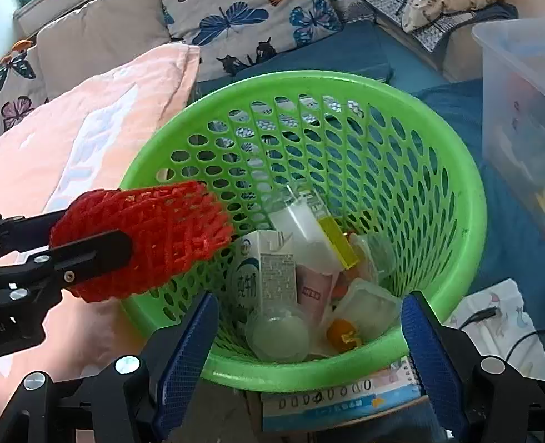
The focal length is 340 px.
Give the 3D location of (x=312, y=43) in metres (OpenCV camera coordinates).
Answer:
(0.128, -0.619, 1.071)

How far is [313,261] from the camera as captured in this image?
13.76 inches

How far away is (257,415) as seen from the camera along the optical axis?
36.0 centimetres

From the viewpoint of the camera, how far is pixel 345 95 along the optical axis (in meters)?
0.29

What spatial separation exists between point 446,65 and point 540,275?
22.81 inches

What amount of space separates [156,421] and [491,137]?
62.7 cm

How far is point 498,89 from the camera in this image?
425mm

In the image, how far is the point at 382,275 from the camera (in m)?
0.36

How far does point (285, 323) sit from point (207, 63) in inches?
39.95

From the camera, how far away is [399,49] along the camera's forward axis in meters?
0.91

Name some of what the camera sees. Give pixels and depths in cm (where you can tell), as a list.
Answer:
- red foam net [163, 234]
- milk carton [271, 278]: 32.7 cm
- booklet [340, 401]: 35.4 cm
- green basket [468, 178]: 19.9 cm

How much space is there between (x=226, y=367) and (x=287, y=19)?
114.6cm

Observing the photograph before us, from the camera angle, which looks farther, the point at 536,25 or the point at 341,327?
the point at 536,25

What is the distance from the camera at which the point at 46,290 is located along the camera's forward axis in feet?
0.36

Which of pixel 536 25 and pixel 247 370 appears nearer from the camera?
pixel 247 370

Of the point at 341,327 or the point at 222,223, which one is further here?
the point at 341,327

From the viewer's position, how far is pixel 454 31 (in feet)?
2.06

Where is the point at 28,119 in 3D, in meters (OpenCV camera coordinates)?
(-0.534, -0.209, 0.576)
